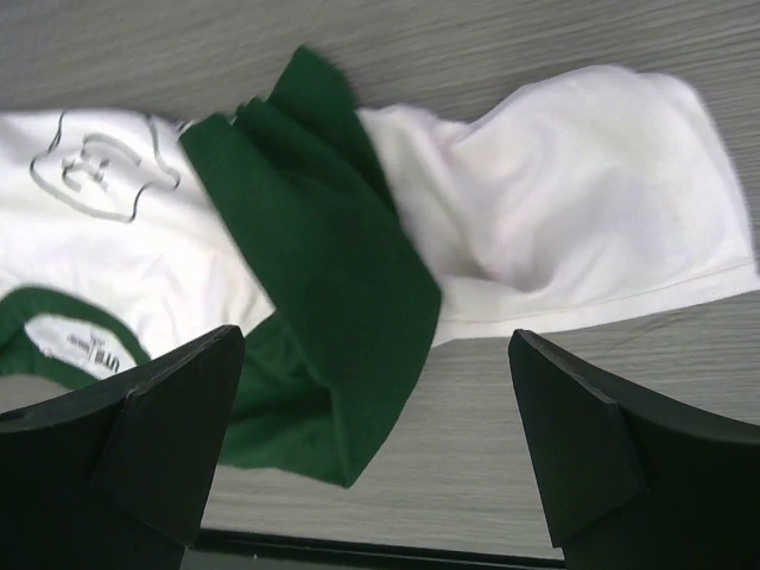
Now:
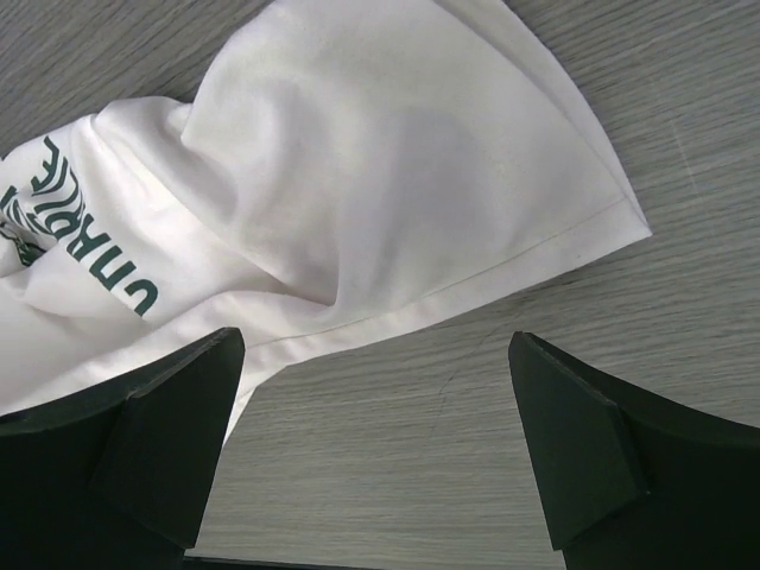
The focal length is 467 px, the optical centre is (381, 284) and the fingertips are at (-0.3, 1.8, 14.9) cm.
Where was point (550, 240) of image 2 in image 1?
[693, 280]
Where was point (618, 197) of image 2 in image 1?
[749, 259]
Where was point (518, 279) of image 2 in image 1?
[662, 304]
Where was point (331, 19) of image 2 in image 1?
[601, 96]
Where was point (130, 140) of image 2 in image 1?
[411, 138]
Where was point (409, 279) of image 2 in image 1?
[593, 286]
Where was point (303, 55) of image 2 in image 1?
[573, 114]
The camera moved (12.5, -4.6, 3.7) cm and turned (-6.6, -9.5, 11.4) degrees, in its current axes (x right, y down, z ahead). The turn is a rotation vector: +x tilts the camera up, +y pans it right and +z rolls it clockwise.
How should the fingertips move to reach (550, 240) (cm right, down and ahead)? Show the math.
Match in image 1: (693, 280)
Lens distortion: small
Corrected for the turn = (693, 280) rotated by (6.6, 9.5, -11.4) degrees = (812, 141)
Parallax in x = 812 - 550 = 262 px
Pixels from centre = 812 - 381 = 431 px
Depth = (focal length * move right - pixels from centre * move ahead) / parallax = (467 * 12.5 - 431 * 3.7) / 262 = (5837.5 - 1594.7) / 262 = 4242.8 / 262 = 16.2 cm
Right of the camera = (x - centre x) * depth / focal length = (550 - 381) * 16.2 / 467 = 5.9 cm
Down from the camera = (y - centre y) * depth / focal length = (240 - 284) * 16.2 / 467 = -1.5 cm
Offset = (right, down, depth) - fingertips = (5.9, -1.5, 16.2) - (-0.3, 1.8, 14.9) = (6.2, -3.3, 1.3) cm
Would the fingertips close on that exact spot? no
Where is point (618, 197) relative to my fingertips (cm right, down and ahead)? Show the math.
Match in image 1: (749, 259)
Lens distortion: small
Corrected for the turn = (749, 259) rotated by (6.6, 9.5, -11.4) degrees = (885, 100)
Parallax in x = 885 - 618 = 267 px
Pixels from centre = 885 - 381 = 504 px
Depth = (focal length * move right - pixels from centre * move ahead) / parallax = (467 * 12.5 - 504 * 3.7) / 267 = (5837.5 - 1864.8) / 267 = 3972.7 / 267 = 14.9 cm
Right of the camera = (x - centre x) * depth / focal length = (618 - 381) * 14.9 / 467 = 7.6 cm
Down from the camera = (y - centre y) * depth / focal length = (197 - 284) * 14.9 / 467 = -2.8 cm
Offset = (right, down, depth) - fingertips = (7.6, -2.8, 14.9) - (-0.3, 1.8, 14.9) = (7.9, -4.6, 0.0) cm
Would the fingertips close on that exact spot? no
